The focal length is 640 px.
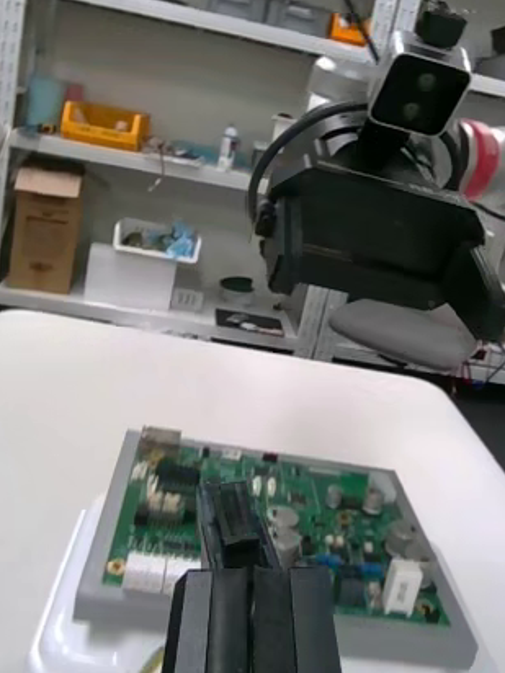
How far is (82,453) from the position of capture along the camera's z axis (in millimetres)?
686

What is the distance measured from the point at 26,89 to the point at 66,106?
22.3 centimetres

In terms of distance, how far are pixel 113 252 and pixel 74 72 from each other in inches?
38.37

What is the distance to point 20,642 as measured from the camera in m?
0.45

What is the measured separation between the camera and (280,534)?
0.35 meters

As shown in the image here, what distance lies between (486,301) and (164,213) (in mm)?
2917

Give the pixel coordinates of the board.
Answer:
[288,546]

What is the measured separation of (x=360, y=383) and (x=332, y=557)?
0.73 metres

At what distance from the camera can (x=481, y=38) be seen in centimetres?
310.8

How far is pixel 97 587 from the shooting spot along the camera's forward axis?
1.014 ft

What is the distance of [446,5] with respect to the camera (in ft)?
1.03

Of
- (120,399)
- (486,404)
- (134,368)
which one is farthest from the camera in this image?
(486,404)

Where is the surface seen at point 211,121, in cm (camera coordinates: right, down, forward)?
(-20.6, -108.5, 317.7)

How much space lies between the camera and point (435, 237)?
13.32 inches

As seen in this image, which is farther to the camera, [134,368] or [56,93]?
[56,93]

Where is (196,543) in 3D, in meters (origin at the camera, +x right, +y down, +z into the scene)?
(-0.030, 0.111, 0.351)

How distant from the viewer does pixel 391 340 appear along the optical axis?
7.542 feet

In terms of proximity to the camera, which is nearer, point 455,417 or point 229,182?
point 455,417
